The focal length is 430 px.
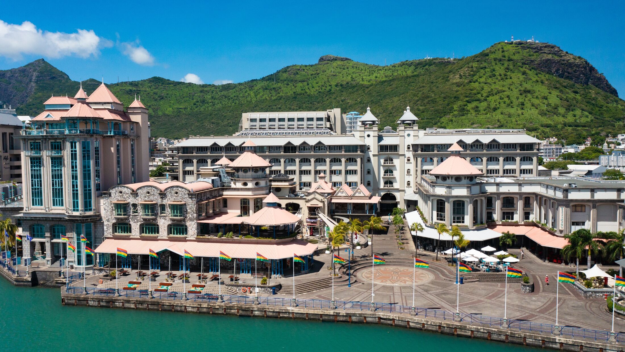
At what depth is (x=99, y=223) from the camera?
180ft

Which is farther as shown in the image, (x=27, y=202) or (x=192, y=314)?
(x=27, y=202)

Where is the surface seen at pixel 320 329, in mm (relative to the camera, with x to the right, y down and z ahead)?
(688, 14065, 39000)

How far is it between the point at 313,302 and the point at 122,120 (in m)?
38.2

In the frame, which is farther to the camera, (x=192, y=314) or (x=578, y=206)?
(x=578, y=206)

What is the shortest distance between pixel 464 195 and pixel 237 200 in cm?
3101

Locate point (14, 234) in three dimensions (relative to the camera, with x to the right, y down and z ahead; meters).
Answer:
(-40.49, 7.96, 57.88)

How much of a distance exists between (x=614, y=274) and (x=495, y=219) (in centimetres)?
1850

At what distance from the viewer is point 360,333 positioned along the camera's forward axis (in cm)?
3806

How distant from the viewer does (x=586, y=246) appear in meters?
49.3

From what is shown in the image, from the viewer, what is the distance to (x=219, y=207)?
58562 mm

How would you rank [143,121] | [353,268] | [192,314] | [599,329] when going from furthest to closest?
[143,121], [353,268], [192,314], [599,329]

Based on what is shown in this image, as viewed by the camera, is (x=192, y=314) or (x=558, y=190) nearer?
(x=192, y=314)

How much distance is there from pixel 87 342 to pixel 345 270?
27575 millimetres

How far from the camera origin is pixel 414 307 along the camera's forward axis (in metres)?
38.7

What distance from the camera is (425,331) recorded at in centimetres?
3756

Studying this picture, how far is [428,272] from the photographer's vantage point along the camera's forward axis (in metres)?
51.0

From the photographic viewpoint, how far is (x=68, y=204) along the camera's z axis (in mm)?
53625

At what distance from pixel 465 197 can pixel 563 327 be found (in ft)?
83.2

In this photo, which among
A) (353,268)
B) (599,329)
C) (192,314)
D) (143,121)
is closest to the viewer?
(599,329)

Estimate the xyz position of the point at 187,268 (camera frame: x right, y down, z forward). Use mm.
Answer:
(-15192, 11226, 51781)

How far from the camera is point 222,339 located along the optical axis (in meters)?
37.8

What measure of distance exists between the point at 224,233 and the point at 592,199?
151 feet
